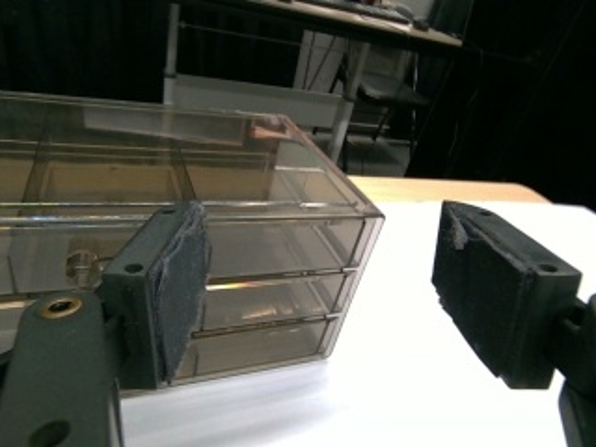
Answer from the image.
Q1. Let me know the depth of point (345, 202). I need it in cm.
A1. 20.2 centimeters

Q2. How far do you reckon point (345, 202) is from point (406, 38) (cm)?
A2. 101.9 centimeters

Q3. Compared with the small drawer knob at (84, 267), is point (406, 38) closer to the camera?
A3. no

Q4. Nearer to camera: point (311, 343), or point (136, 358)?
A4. point (136, 358)

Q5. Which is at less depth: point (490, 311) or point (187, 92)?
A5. point (490, 311)

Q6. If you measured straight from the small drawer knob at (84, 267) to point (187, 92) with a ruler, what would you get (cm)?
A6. 152.2 centimeters

